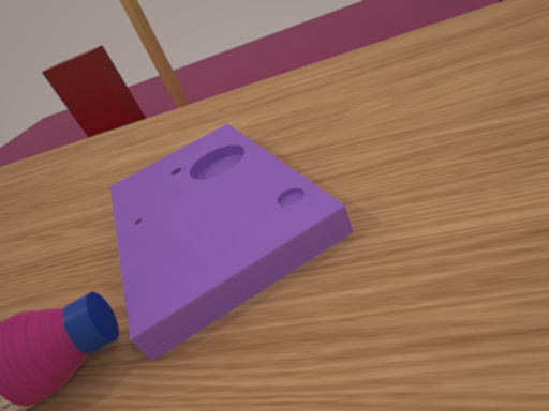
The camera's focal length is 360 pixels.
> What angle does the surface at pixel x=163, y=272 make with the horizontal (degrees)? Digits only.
0
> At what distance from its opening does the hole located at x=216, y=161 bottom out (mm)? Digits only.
11
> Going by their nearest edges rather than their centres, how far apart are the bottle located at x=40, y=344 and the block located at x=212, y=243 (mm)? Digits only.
11
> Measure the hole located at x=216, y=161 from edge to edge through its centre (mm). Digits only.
52
